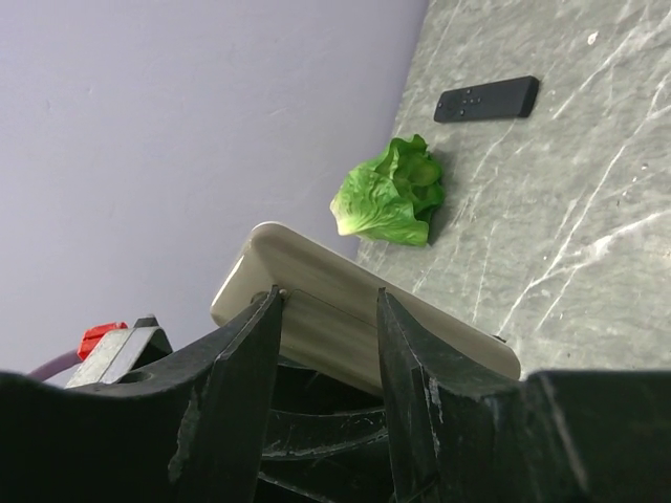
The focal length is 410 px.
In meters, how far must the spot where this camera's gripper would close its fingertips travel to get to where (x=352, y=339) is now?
0.022

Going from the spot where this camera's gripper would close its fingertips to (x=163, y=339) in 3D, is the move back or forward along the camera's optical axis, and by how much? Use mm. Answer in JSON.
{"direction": "forward", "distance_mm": 28}

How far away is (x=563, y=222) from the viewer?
0.329m

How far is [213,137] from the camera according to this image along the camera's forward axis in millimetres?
595

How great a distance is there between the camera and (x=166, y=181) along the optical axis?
1.920 feet

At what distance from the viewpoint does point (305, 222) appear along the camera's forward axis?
66.2cm

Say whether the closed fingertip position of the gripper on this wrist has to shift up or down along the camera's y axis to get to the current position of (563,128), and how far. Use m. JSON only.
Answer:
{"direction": "up", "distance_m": 0.121}

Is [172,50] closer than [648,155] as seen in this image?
No

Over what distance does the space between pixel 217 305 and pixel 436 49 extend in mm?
545

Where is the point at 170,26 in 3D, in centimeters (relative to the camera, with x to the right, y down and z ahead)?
(-23.3, -30.1, 55.1)

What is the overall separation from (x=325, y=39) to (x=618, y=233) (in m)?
0.506

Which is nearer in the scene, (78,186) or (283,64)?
(78,186)

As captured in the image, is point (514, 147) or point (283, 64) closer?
point (514, 147)

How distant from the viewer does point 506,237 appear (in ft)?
1.245

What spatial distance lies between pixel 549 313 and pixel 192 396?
320 mm

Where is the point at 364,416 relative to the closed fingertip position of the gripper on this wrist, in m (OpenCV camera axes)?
(0.014, 0.052, 0.024)

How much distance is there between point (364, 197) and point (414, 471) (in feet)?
1.375

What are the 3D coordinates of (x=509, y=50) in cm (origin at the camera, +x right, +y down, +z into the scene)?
(17.7, -21.1, 43.5)

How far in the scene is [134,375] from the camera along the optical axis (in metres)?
0.076

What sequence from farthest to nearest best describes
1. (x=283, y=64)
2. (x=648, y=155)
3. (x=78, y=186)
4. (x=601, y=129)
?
(x=283, y=64), (x=78, y=186), (x=601, y=129), (x=648, y=155)

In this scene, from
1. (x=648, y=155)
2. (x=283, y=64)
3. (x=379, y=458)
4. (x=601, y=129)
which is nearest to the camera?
(x=379, y=458)

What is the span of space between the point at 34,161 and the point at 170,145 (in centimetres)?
16.9

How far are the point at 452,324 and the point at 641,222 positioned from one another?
19.5cm

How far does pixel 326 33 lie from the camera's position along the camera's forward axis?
0.621m

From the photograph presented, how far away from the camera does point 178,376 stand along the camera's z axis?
7.4 cm

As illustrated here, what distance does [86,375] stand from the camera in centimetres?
15.1

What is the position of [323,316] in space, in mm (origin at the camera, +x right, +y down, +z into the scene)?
(-8, 26, 157)
